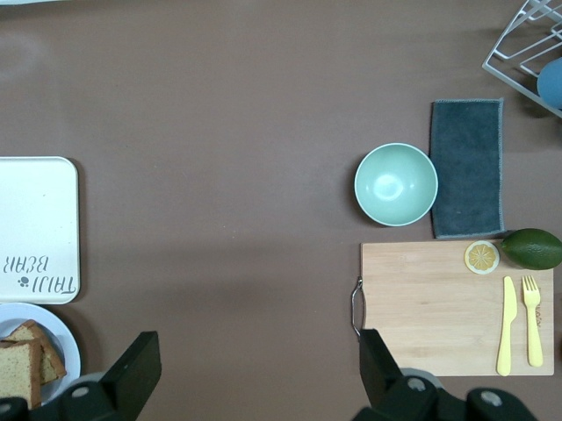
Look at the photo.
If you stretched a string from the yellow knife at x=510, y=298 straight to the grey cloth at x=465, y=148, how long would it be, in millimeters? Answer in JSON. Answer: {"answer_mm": 271}
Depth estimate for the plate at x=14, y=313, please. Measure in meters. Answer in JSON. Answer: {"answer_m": 0.588}
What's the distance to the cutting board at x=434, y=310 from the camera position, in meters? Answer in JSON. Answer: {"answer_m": 0.588}
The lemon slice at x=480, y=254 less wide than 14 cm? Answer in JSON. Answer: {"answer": true}
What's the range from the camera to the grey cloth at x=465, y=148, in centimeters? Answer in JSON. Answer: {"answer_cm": 58.6}
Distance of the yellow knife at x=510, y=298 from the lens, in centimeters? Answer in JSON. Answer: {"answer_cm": 58.2}
